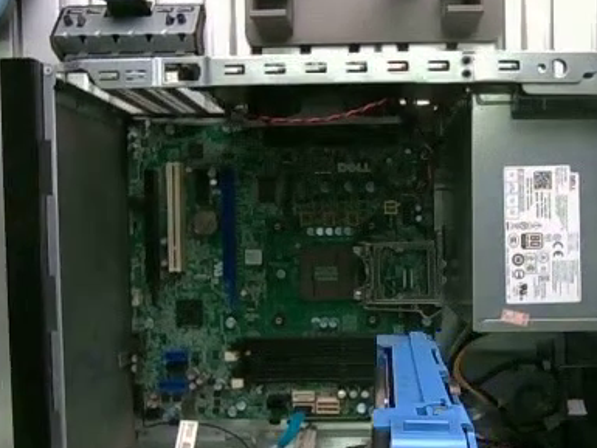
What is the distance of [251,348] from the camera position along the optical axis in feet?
1.603

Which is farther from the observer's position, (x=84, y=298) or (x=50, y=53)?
(x=50, y=53)

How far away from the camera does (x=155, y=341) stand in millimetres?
503

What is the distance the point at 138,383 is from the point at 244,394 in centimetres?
8.5

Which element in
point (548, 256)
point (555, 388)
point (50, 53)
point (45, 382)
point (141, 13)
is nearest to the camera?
point (548, 256)

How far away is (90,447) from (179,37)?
0.896 feet

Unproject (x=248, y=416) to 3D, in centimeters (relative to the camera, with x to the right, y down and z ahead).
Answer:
(-3.9, 15.5, 49.4)

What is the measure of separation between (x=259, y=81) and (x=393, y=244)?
0.186 meters

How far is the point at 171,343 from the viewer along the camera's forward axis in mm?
501

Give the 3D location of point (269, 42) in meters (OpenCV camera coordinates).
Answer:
(-0.022, -0.146, 0.509)

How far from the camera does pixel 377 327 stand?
0.480 metres

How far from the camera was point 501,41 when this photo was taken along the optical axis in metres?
0.489

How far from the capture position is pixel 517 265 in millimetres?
333

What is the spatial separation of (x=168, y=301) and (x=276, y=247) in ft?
0.319

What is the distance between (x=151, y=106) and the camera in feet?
1.535

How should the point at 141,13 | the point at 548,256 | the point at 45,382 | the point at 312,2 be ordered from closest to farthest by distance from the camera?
the point at 548,256
the point at 45,382
the point at 141,13
the point at 312,2

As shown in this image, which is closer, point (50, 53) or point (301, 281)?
point (301, 281)

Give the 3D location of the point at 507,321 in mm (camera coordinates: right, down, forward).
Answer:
(118, 55, 333)

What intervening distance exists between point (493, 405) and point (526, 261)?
19.3 cm

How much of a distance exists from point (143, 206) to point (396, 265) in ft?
0.672

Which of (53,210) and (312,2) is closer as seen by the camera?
(53,210)

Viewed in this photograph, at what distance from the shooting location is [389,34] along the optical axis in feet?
1.628

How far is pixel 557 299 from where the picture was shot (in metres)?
0.329
